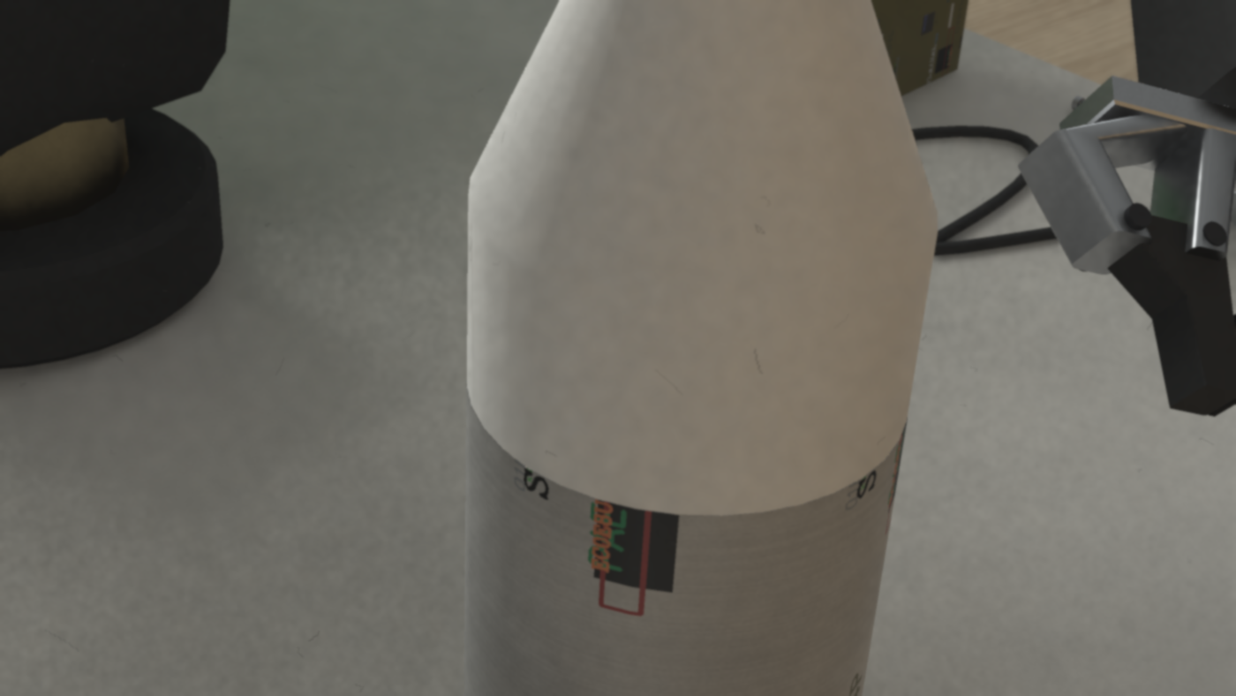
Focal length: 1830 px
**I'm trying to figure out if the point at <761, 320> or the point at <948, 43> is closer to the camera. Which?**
The point at <761, 320>

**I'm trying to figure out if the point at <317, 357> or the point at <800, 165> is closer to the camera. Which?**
The point at <800, 165>

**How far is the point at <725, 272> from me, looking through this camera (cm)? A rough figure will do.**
Roughly 26 centimetres

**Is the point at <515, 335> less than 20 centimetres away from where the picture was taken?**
No

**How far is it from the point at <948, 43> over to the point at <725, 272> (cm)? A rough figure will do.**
Roughly 56 centimetres

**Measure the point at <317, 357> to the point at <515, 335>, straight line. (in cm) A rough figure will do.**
Roughly 32 centimetres

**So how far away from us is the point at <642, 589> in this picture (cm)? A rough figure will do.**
Roughly 29 centimetres

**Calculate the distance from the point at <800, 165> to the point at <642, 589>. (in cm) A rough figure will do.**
Roughly 7 centimetres

